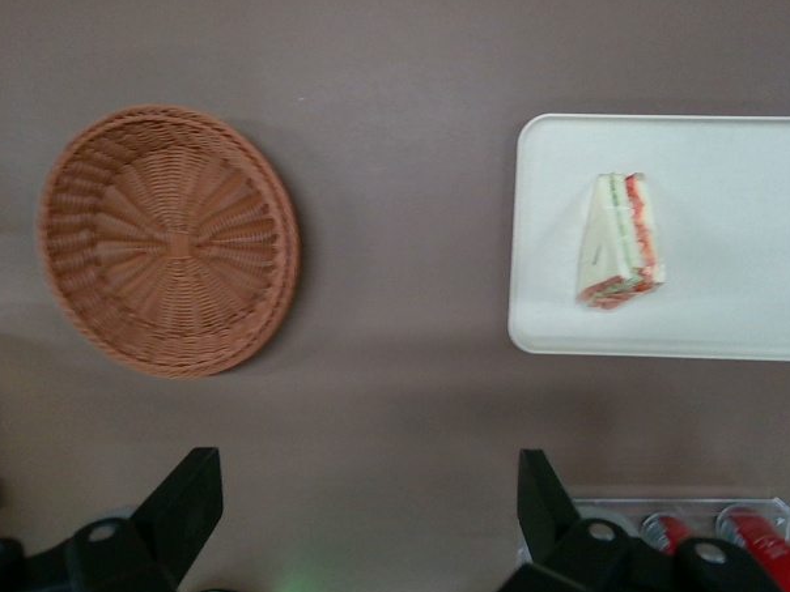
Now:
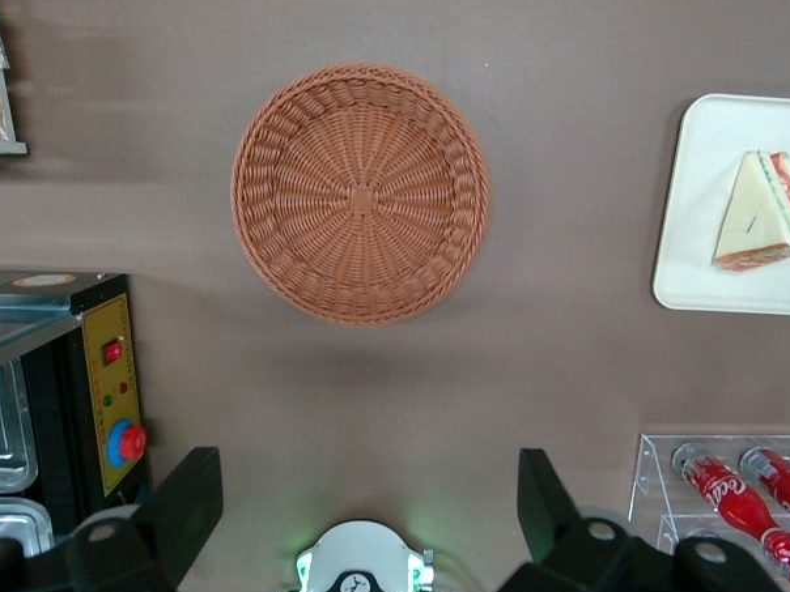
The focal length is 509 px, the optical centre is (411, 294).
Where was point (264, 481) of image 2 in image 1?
hidden
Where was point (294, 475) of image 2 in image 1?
hidden
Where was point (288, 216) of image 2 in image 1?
[111, 264]
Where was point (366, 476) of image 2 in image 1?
[221, 540]
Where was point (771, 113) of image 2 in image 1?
[620, 131]
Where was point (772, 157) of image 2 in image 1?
[626, 179]
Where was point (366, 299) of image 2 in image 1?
[192, 349]
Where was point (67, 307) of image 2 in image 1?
out of view
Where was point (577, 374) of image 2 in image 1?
[438, 428]
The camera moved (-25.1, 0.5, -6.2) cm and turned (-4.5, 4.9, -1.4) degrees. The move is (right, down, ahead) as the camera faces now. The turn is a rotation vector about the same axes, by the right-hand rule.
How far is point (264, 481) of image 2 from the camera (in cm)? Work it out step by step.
In image 1: hidden, so can't triangulate
Estimated depth: about 72.6 cm
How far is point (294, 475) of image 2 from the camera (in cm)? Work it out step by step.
In image 1: hidden, so can't triangulate
Estimated depth: about 72.4 cm
